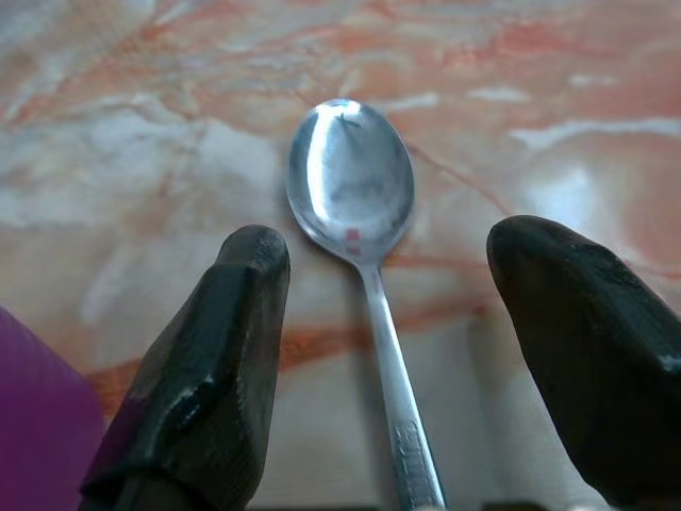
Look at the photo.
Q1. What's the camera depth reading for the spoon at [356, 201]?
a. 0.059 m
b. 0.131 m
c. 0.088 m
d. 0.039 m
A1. b. 0.131 m

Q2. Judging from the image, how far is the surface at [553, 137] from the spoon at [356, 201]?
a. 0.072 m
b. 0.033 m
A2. a. 0.072 m

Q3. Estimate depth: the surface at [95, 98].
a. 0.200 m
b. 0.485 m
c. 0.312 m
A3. a. 0.200 m

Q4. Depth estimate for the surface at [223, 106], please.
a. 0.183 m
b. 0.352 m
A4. a. 0.183 m

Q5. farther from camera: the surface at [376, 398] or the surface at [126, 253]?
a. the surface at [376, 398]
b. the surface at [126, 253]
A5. b. the surface at [126, 253]

